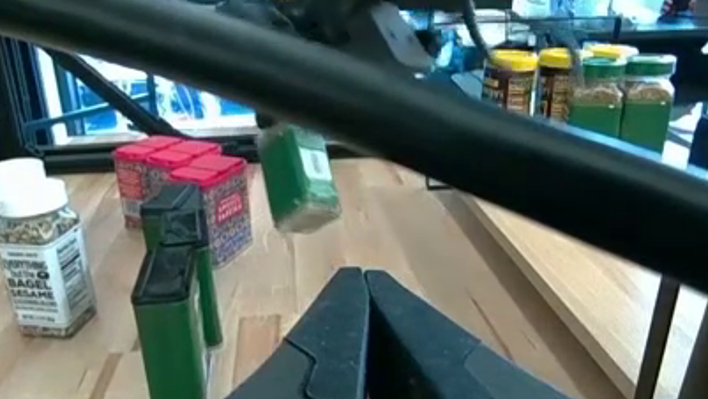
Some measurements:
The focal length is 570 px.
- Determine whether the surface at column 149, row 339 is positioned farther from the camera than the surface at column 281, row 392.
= yep
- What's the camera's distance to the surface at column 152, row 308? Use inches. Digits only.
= 8.5
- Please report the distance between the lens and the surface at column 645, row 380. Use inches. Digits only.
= 11.1
